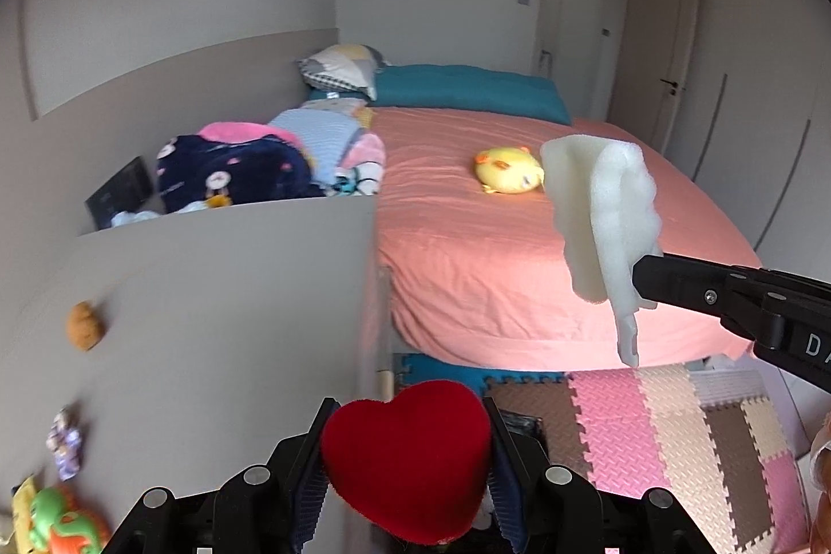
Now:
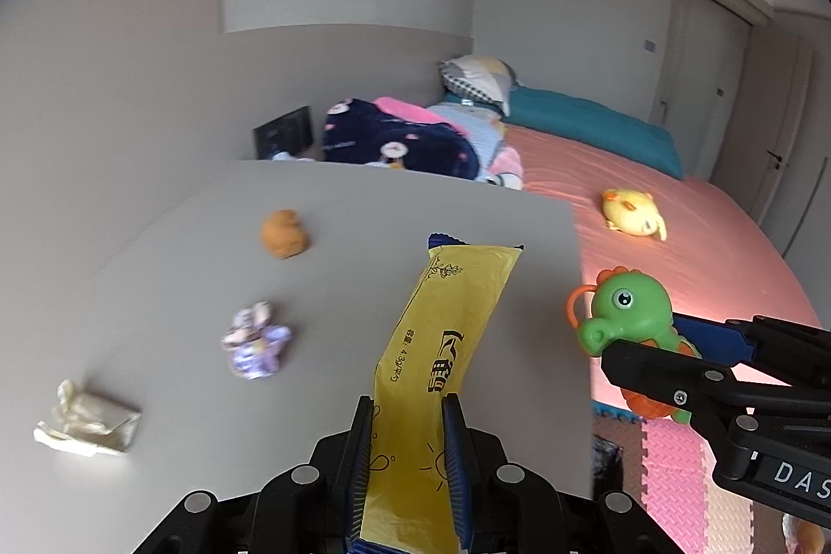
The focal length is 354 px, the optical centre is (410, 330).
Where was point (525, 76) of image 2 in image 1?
[392, 55]
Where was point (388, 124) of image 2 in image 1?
[212, 153]
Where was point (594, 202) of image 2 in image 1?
[468, 168]
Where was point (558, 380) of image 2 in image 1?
hidden
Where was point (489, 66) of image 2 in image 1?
[350, 53]
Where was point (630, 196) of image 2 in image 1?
[503, 154]
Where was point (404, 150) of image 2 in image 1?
[227, 178]
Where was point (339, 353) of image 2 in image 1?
[119, 446]
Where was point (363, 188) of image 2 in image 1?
[162, 245]
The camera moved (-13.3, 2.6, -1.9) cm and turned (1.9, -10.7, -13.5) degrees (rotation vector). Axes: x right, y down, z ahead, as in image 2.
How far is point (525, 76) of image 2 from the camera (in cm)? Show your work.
Same point in image 1: (392, 55)
Lens distortion: too large to triangulate
Estimated depth ≈ 220.0 cm
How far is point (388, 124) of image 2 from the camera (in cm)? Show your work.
Same point in image 1: (212, 153)
Lens distortion: too large to triangulate
Estimated depth ≈ 58.3 cm
